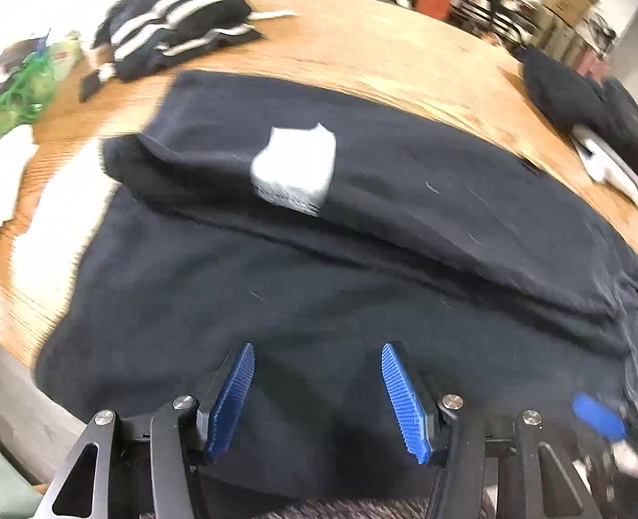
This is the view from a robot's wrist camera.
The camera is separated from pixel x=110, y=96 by 196 millimetres.
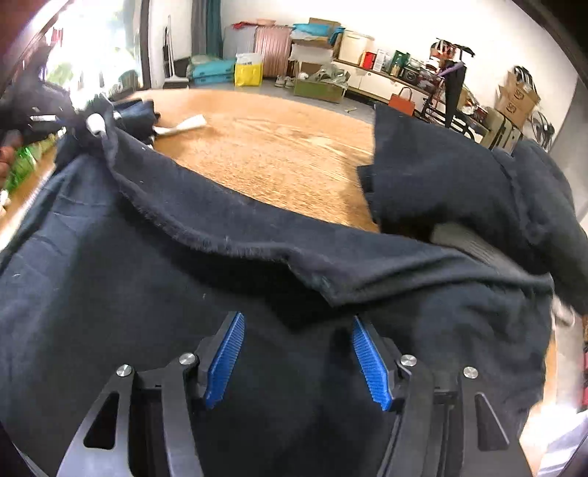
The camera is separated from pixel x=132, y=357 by 102 millimetres.
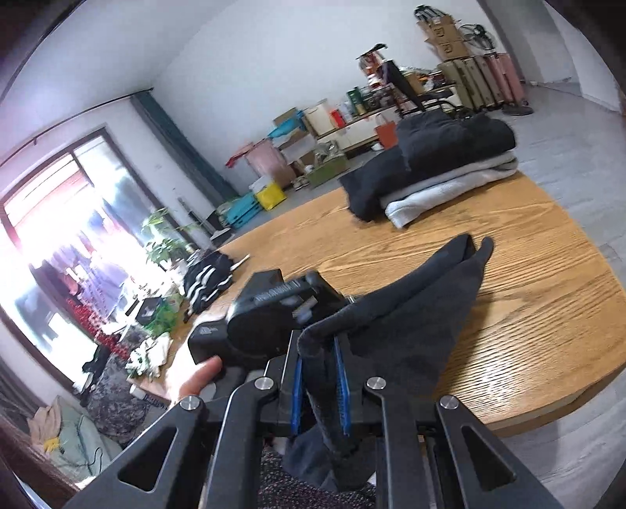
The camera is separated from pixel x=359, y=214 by 486 millimetres.
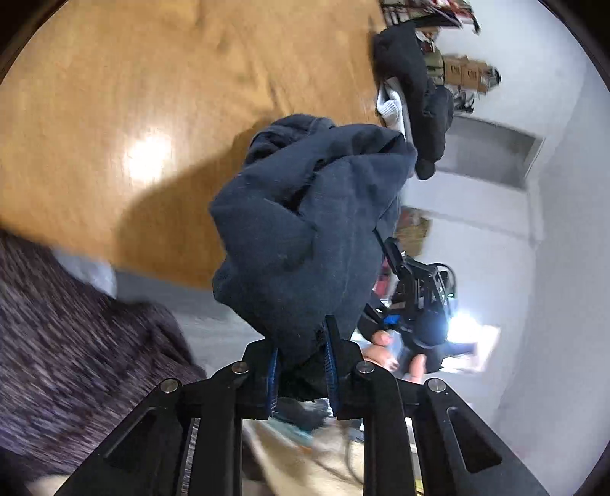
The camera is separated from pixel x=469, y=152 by 2970 millimetres.
